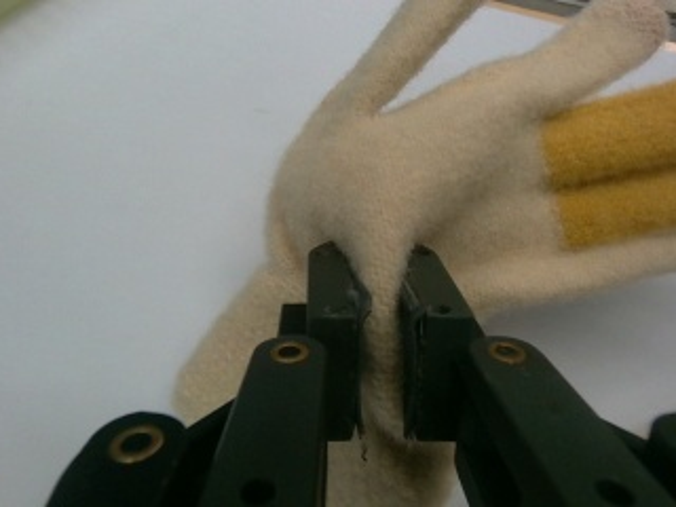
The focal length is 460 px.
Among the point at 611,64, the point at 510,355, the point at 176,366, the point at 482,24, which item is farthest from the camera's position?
the point at 482,24

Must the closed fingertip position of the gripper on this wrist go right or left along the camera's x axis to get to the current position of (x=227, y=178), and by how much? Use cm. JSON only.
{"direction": "left", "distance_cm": 5.7}

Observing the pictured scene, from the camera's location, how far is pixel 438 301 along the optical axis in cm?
8.4

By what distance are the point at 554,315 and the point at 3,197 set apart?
0.800ft

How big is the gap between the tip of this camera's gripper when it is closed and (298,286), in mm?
38

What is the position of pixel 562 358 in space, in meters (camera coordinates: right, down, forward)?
(0.078, 0.036, 0.160)

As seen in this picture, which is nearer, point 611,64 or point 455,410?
point 455,410

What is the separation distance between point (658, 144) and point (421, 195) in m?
0.056

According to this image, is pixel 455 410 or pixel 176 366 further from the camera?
pixel 176 366

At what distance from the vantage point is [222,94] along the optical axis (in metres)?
0.240

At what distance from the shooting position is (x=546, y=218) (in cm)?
11.9

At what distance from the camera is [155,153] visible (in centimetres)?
22.0

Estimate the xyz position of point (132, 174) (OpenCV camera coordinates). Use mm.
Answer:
(-97, -37, 213)

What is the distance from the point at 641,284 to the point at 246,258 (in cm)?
15.2

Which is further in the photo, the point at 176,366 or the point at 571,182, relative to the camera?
the point at 176,366

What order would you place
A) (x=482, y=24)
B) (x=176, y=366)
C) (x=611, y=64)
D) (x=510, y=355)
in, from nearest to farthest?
(x=510, y=355), (x=611, y=64), (x=176, y=366), (x=482, y=24)

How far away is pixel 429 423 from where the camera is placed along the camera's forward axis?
8.1 centimetres

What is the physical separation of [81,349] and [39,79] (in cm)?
17.9

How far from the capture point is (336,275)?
97 millimetres

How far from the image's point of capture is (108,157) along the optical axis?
0.721 feet

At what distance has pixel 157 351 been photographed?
16.6 cm

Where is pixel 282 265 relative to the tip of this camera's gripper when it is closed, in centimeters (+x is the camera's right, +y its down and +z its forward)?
(-2.5, -0.3, 4.0)

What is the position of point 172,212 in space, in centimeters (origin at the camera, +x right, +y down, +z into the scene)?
(-7.3, -1.8, 20.0)

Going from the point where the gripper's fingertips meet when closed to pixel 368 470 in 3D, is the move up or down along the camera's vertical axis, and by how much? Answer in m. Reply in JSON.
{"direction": "down", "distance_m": 0.039}

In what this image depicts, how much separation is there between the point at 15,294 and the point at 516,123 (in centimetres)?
19.3

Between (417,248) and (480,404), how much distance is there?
1.90 inches

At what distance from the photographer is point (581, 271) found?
0.390 ft
